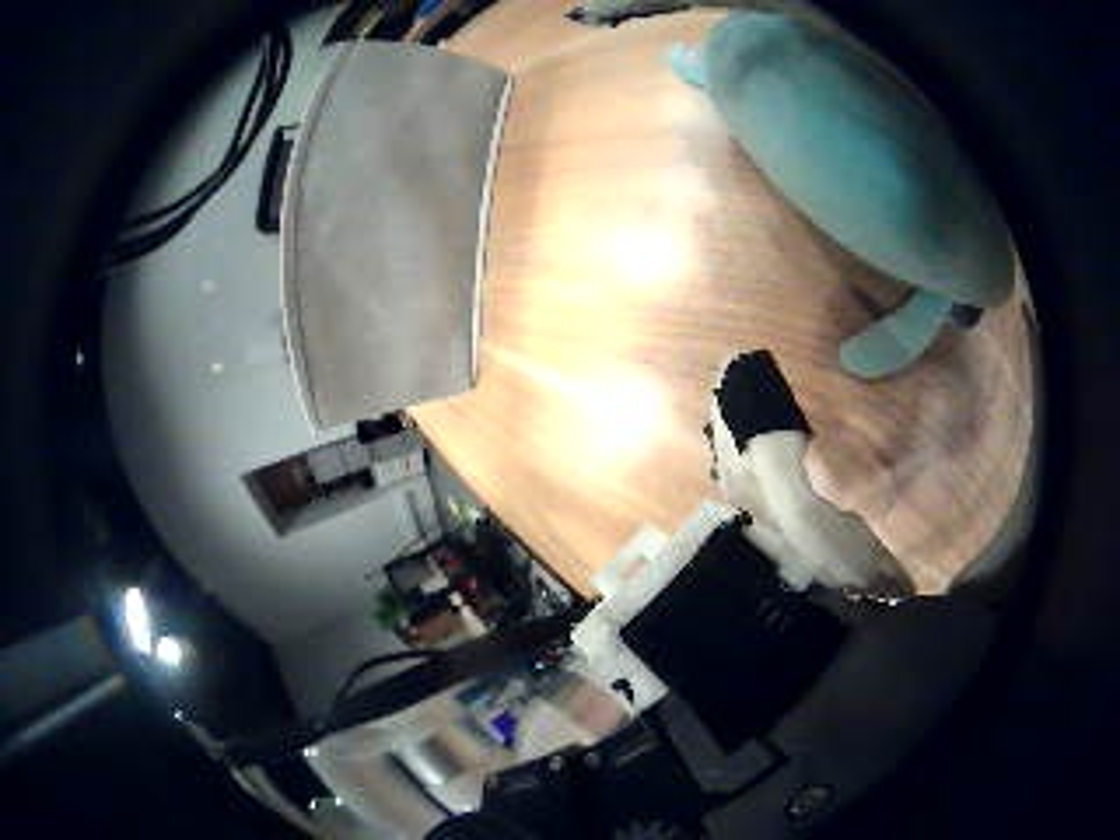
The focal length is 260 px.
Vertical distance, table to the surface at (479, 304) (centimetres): 0.0
